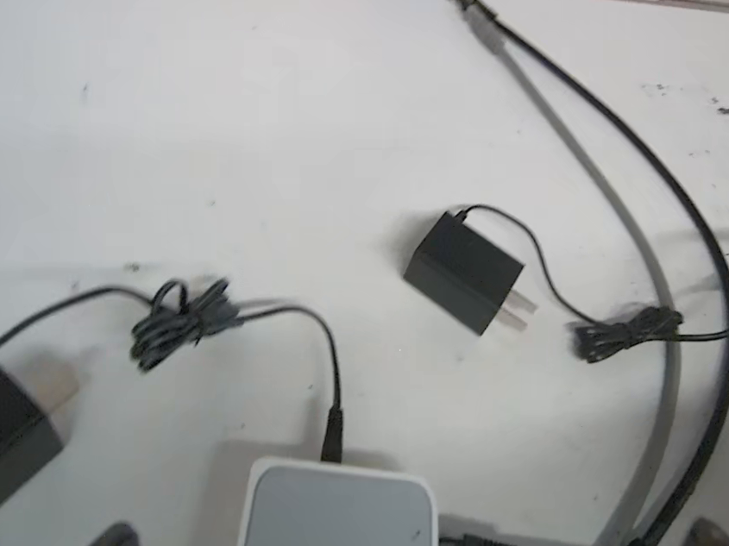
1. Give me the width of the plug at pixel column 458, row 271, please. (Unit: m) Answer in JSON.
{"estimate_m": 0.050}
